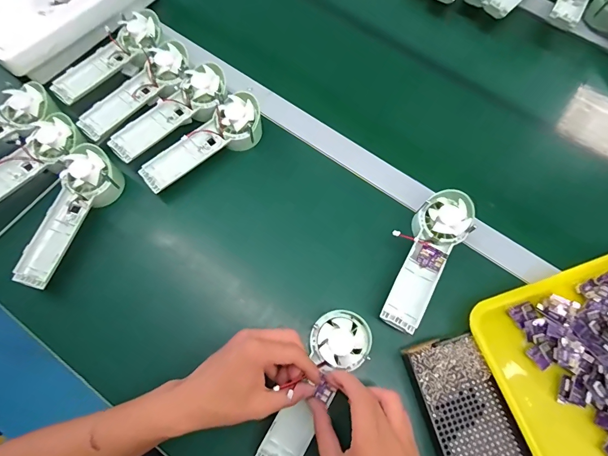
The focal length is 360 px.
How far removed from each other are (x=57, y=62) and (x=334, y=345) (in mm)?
549

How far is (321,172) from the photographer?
531 mm

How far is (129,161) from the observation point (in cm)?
45.5

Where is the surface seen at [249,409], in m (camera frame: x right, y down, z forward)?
(-0.052, 0.172, 0.338)

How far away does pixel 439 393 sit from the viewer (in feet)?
1.271

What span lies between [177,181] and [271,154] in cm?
13.7

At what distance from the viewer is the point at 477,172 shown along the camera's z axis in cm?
97.0

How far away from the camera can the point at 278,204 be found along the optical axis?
1.722 feet

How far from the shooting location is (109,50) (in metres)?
0.506

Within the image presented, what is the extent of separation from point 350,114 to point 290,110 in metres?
0.517

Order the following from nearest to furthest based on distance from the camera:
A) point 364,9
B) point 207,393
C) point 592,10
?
point 207,393, point 592,10, point 364,9

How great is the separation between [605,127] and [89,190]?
739mm

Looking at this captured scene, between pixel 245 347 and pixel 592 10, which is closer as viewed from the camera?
pixel 245 347

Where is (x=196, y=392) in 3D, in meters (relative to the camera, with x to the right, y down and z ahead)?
(-0.101, 0.154, 0.335)

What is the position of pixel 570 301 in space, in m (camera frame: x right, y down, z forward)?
(0.314, 0.086, 0.423)

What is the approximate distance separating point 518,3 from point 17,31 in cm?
75.0

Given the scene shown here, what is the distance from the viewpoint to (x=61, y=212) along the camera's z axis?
43.8 cm

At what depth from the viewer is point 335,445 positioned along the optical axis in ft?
1.100

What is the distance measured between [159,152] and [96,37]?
232 mm

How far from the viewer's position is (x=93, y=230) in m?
0.437

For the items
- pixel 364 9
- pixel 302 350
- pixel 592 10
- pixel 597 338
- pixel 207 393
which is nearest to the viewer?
pixel 207 393

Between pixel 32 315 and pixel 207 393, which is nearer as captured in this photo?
pixel 207 393

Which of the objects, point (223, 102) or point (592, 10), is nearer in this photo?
point (223, 102)
